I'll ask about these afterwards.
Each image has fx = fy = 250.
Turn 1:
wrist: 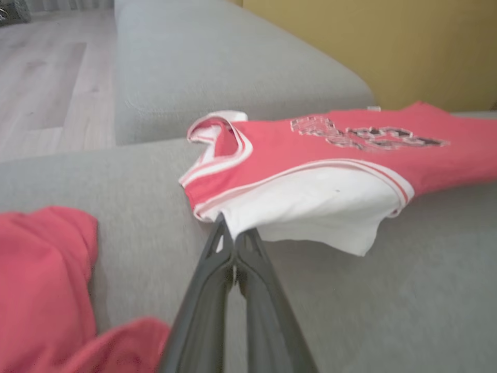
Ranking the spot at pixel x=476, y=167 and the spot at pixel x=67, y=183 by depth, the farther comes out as the spot at pixel x=67, y=183.
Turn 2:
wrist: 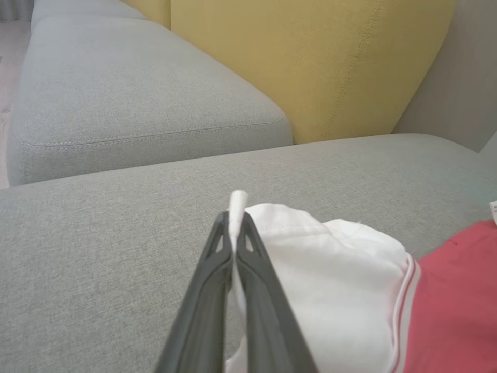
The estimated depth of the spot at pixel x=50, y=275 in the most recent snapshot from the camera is 0.167 metres.
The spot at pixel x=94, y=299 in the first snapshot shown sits 0.151 metres from the camera.
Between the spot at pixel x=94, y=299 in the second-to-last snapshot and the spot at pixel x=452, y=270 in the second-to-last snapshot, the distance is 0.252 metres.
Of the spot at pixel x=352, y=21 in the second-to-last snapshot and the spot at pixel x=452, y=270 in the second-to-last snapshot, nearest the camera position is the spot at pixel x=452, y=270 in the second-to-last snapshot.
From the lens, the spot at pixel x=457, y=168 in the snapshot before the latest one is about 0.193 metres away.
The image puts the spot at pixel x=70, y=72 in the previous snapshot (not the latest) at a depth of 1.334 metres.
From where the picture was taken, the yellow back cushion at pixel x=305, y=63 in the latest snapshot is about 0.603 metres away.
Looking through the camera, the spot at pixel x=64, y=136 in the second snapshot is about 0.372 metres away.
